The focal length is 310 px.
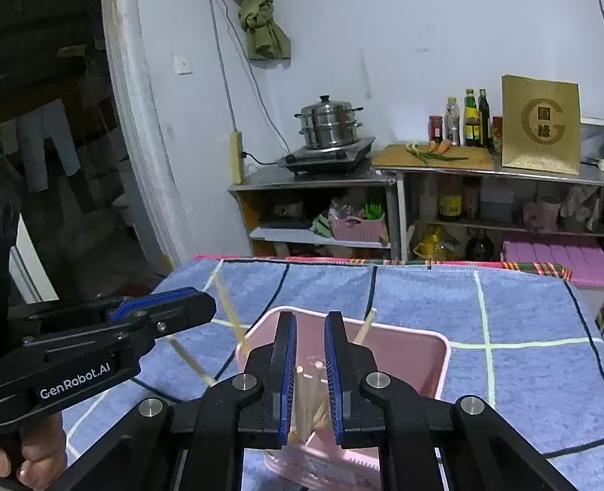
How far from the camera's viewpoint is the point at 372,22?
114.2 cm

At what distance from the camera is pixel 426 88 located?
1.191 metres

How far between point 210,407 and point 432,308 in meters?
0.395

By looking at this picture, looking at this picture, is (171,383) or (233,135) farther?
(233,135)

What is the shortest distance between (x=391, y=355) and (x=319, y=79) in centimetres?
151.6

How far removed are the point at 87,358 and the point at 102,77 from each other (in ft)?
10.297

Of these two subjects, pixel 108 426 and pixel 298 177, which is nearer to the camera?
pixel 108 426

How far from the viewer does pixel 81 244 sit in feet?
9.266

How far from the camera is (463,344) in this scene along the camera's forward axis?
12.97 inches

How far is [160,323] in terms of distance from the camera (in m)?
0.144

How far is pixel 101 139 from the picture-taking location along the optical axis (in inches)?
97.82

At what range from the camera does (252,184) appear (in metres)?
1.310

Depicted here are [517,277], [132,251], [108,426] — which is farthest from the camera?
[132,251]

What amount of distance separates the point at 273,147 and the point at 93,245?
2.697m

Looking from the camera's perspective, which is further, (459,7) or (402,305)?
(459,7)

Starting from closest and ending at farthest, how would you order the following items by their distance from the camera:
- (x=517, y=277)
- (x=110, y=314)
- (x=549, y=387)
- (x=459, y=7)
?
(x=110, y=314) < (x=549, y=387) < (x=517, y=277) < (x=459, y=7)

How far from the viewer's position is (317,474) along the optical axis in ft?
0.648

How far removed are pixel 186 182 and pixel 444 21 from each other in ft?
4.404

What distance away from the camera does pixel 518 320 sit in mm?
330

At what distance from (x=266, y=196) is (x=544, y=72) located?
4.875 ft

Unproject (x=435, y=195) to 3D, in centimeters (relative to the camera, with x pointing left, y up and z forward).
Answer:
(-60.2, 22.5, 128.2)

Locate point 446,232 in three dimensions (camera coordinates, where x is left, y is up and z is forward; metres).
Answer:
(-0.707, 0.063, 1.382)

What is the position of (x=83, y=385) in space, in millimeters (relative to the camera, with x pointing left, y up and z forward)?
(82, -52, 83)
